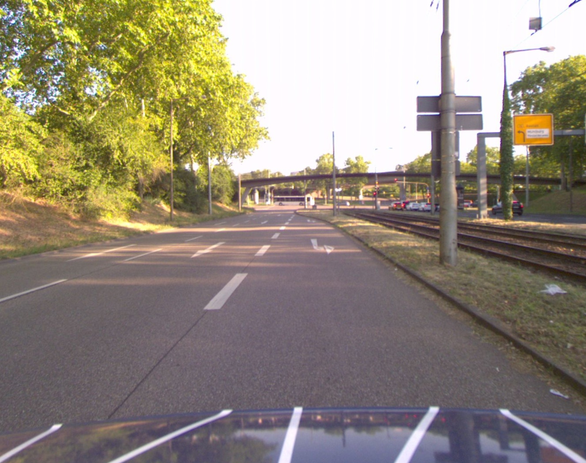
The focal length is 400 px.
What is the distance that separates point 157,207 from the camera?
3770 centimetres

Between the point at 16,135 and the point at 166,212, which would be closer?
the point at 16,135

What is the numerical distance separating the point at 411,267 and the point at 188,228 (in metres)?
21.9

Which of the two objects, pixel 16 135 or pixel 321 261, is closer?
pixel 321 261

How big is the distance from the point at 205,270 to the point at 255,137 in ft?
187

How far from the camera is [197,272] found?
10.1 metres

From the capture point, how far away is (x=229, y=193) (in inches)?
2621

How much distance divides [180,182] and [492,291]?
41126 mm

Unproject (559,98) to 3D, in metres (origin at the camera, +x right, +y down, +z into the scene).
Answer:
(29.78, -14.87, 43.77)

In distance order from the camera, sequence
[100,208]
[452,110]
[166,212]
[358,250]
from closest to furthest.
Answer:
[452,110]
[358,250]
[100,208]
[166,212]

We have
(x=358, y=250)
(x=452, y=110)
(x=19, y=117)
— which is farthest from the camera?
(x=19, y=117)

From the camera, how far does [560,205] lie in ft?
160

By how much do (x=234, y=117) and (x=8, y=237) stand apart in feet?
96.0

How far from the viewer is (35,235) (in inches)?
693

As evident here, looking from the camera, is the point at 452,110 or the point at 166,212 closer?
the point at 452,110

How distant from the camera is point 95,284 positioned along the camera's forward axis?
9.14m

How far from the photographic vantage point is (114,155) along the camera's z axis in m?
24.6

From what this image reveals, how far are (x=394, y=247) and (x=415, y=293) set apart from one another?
534cm

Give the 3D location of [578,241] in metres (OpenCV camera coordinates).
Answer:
(10.27, 0.33, 14.39)

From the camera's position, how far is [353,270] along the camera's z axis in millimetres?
9600

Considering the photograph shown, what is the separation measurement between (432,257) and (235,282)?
479 cm

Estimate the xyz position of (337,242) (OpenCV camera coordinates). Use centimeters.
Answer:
(177, 40, 1609)

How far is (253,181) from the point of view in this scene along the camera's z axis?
3102 inches
